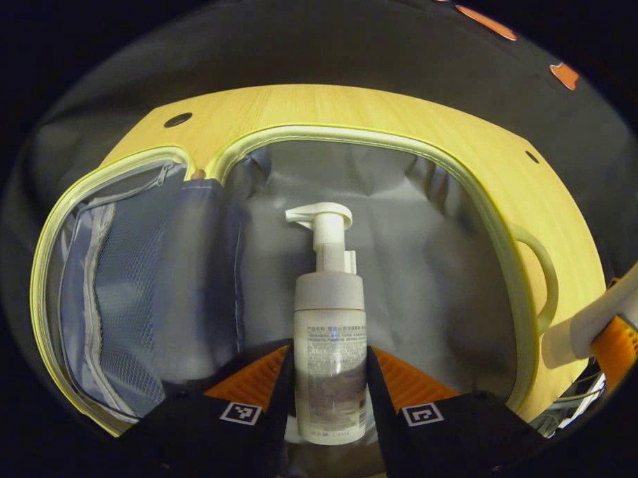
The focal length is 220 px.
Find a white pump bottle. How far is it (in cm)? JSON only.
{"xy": [330, 315], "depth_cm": 12.0}
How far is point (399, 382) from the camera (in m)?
0.093
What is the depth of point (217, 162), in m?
0.130
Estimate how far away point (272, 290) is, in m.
0.164
